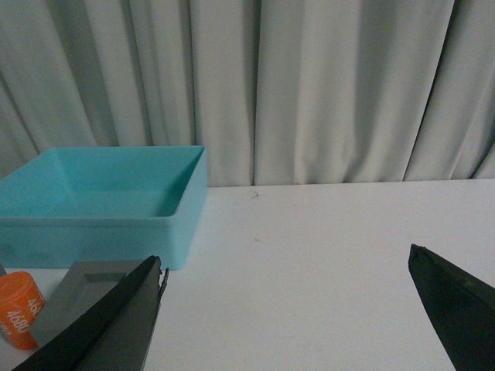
Work out how far the orange cylinder is from the camera's viewpoint. I need it in cm. Tell me briefly.

About 32.3 centimeters.

which direction should the robot hand go, and how much, to face the orange cylinder straight on
I need it in cm. Tell me briefly.

It needs 24.8 centimeters to the left and 19.2 centimeters down.

